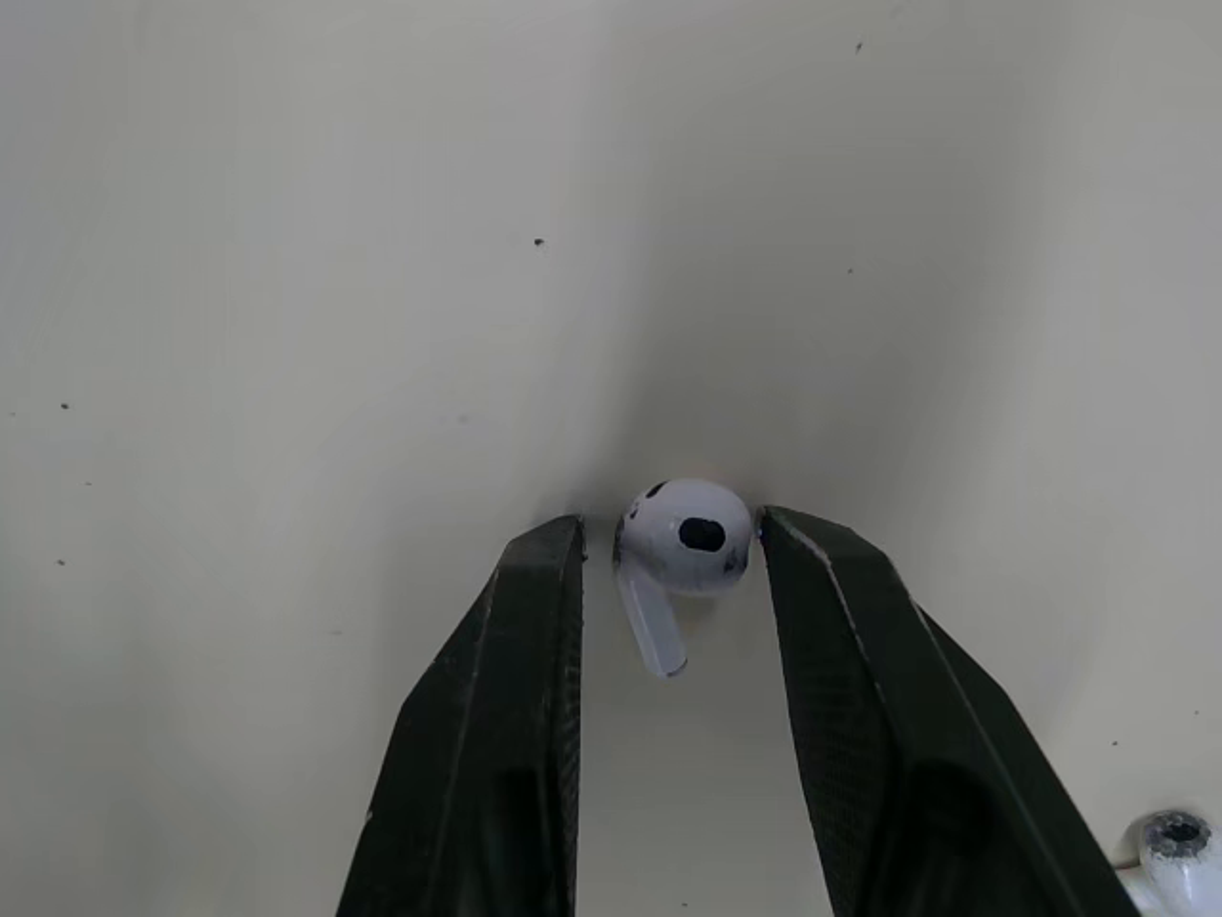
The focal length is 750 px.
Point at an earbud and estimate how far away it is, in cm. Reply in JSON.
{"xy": [684, 533], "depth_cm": 9.4}
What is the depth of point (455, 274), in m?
0.09
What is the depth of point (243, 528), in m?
0.10
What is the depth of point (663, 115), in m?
0.08
